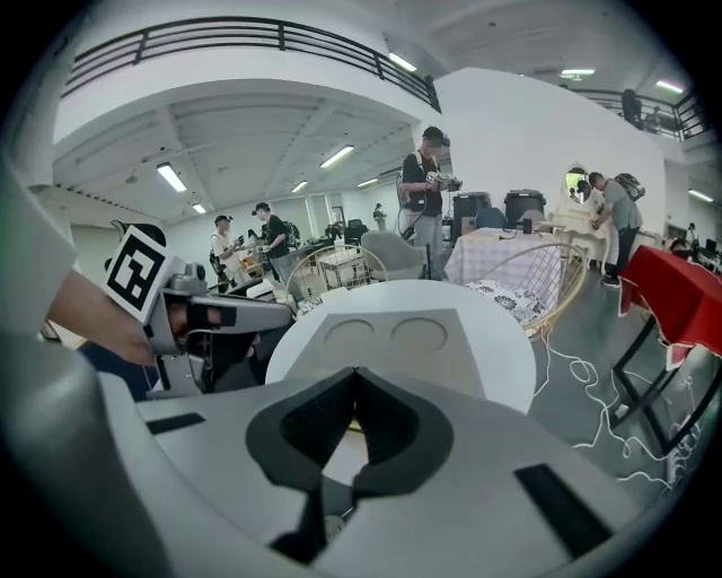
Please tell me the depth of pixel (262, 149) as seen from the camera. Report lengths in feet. 7.8 feet
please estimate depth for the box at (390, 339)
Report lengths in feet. 0.8 feet
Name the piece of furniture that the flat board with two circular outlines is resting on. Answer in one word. table
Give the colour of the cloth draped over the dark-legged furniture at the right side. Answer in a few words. red
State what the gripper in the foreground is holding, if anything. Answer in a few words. nothing
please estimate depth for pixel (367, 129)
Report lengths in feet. 8.3 feet
